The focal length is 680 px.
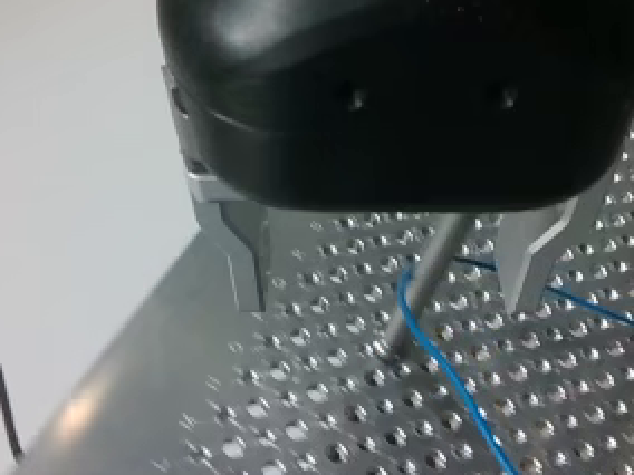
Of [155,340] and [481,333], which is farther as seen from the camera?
[481,333]

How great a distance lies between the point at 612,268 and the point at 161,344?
0.243 m

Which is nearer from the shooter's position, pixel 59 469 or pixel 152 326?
pixel 59 469

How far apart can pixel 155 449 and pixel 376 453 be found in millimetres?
96

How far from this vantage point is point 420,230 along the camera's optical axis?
365 millimetres

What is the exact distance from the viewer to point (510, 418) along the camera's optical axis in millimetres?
316

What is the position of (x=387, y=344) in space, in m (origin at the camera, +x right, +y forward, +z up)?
(0.034, 0.321, -0.051)

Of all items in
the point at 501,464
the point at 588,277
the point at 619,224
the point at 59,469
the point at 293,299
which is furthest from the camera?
the point at 619,224

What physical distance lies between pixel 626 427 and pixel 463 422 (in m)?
0.082

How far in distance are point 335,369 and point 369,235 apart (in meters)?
0.078

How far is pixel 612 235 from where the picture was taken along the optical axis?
15.01 inches

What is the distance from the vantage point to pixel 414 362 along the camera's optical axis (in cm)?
32.4

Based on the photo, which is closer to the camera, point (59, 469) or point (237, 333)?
point (59, 469)

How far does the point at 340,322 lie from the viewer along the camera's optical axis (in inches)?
13.01

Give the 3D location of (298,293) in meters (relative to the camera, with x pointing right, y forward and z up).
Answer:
(-0.009, 0.336, -0.028)

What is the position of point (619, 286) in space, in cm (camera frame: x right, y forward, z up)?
(16.4, 36.3, -2.7)

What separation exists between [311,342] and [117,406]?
0.091 meters

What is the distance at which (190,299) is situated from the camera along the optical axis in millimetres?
327

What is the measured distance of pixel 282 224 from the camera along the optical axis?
1.168 feet

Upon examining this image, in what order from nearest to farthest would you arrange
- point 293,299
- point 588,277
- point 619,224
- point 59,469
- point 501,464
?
point 59,469
point 501,464
point 293,299
point 588,277
point 619,224

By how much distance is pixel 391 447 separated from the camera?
30.2cm

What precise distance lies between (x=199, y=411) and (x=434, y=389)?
11.0 centimetres

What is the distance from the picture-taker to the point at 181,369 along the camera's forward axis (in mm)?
309
